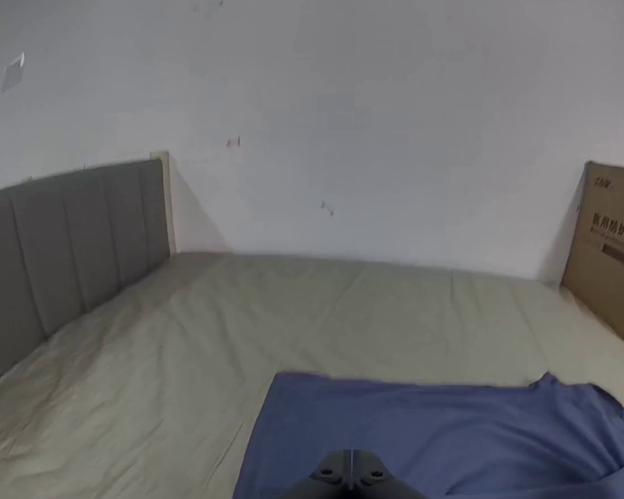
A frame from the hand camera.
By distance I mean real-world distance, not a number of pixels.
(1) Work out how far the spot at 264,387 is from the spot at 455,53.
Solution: Roughly 110.3 cm.
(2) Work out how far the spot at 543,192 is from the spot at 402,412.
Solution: Roughly 99.1 cm.
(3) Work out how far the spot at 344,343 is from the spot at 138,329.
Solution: Roughly 43.9 cm.
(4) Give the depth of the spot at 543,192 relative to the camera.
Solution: It's 95.4 cm away.
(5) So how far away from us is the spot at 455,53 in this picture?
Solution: About 89.2 cm.
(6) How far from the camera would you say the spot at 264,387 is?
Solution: Estimated at 46.4 cm.
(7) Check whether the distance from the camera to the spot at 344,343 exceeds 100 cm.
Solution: no
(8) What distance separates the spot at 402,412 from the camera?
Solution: I'd estimate 40.6 cm.
